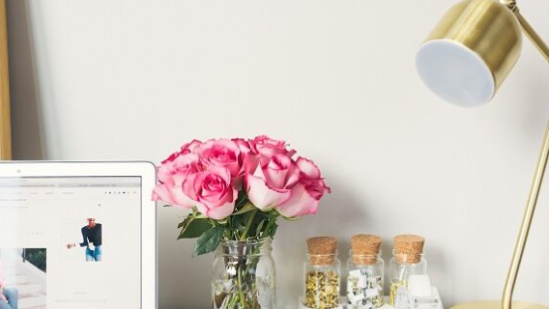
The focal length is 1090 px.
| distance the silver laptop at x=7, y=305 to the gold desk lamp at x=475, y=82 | 1.8 ft. |
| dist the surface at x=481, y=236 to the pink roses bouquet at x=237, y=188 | 1.1 ft. |
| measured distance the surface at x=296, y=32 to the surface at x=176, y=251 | 1.0 ft. |
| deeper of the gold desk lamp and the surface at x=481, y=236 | The surface at x=481, y=236. |
